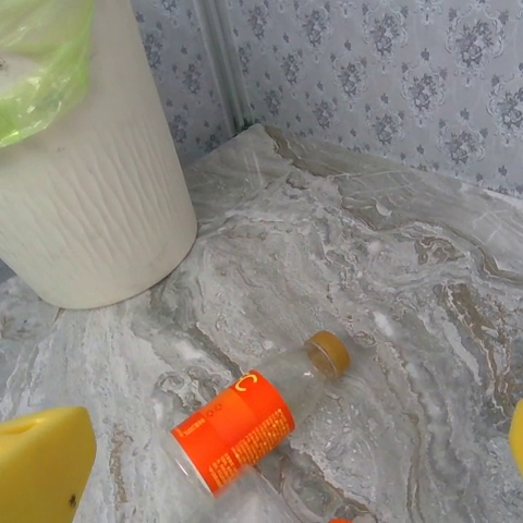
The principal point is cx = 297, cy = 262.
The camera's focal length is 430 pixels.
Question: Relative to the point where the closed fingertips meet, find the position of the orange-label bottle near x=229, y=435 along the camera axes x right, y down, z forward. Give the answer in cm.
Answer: (-4.9, 8.5, 20.2)

